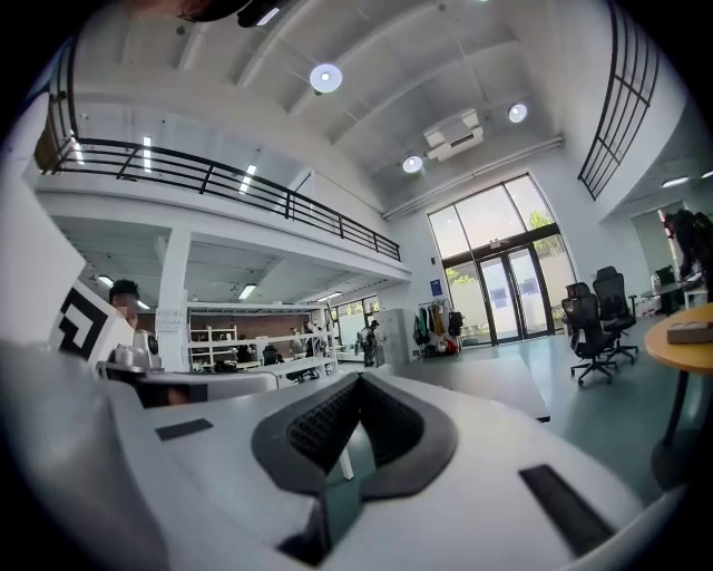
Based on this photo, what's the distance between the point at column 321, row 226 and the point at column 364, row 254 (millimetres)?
~1158 mm
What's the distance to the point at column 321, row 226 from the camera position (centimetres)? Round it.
~357 cm
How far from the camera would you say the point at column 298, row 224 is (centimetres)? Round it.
~253 cm
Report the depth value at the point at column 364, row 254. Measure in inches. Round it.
~146 in
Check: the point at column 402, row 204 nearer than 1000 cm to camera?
yes
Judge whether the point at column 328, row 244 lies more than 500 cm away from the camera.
no
